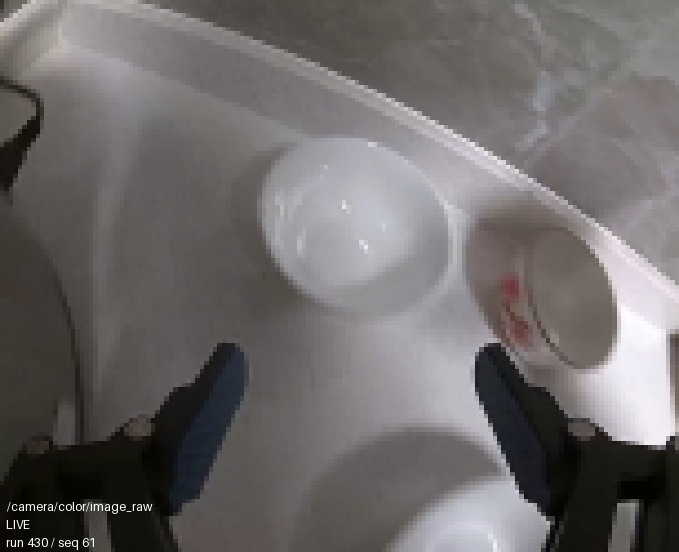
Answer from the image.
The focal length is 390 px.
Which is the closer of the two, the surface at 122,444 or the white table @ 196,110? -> surface at 122,444
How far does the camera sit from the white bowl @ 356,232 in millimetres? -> 271
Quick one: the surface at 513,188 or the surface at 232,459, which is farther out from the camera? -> surface at 513,188
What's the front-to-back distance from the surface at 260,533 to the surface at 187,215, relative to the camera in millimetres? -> 62
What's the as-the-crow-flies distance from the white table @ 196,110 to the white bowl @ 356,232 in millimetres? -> 189
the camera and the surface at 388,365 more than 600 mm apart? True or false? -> false
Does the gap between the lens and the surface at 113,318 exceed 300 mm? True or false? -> false
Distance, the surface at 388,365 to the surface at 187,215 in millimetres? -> 189
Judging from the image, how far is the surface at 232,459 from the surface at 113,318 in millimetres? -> 121
